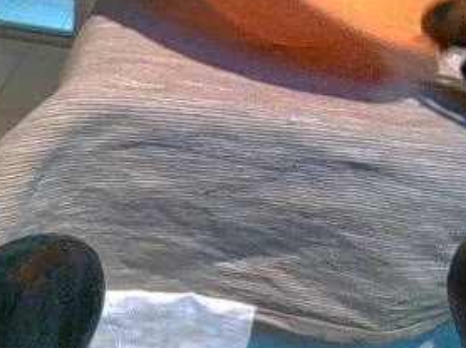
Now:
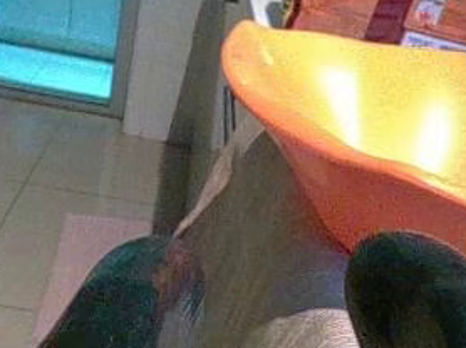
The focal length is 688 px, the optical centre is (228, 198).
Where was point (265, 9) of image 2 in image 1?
out of view
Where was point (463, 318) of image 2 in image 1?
on the gripper
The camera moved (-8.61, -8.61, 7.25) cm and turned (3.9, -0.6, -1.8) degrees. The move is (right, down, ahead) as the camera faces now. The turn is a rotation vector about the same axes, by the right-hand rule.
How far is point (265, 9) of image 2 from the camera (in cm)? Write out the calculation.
In image 1: out of view, so can't triangulate
Estimated depth ~ 65.7 cm
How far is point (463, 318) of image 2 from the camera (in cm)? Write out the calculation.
In image 1: it moves with the camera, so can't triangulate
Estimated depth ~ 7.2 cm
